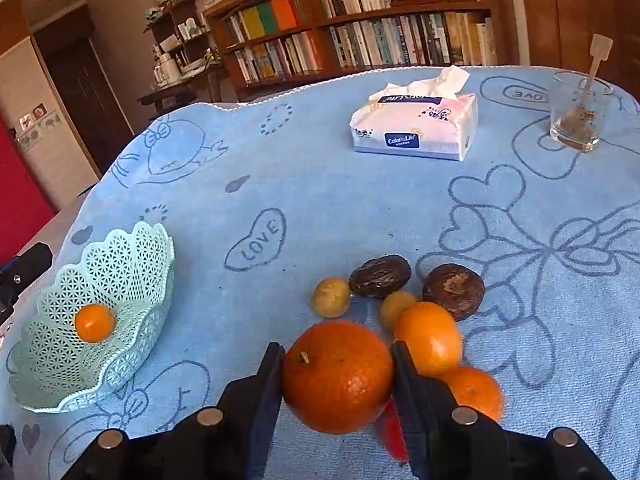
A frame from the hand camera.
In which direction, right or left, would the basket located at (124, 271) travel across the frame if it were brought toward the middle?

right

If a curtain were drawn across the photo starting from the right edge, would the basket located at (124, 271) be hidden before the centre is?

no

